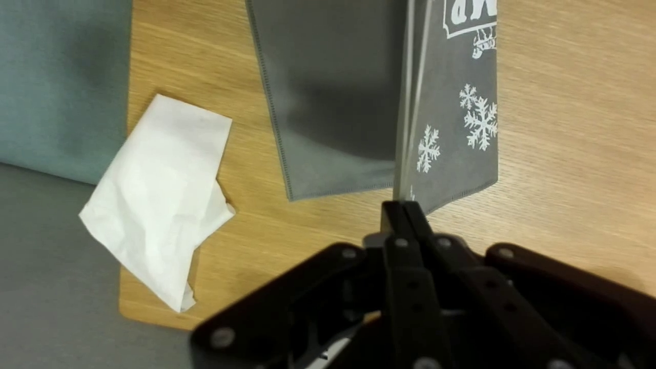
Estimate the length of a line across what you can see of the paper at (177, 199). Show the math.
Real size ≈ 10.4 cm
Endpoints: (113, 160), (220, 226)
Size in pixels = sqrt((220 - 113)^2 + (226 - 160)^2) = 126 px
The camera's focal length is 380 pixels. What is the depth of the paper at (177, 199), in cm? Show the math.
Depth = focal length * real size / size in pixels = 380 * 10.4 / 126 = 31.4 cm
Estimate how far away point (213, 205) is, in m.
0.327
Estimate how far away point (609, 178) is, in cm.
31.2
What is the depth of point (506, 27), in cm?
26.9
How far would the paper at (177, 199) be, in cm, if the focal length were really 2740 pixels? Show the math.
Depth = focal length * real size / size in pixels = 2740 * 10.4 / 126 = 226.2 cm
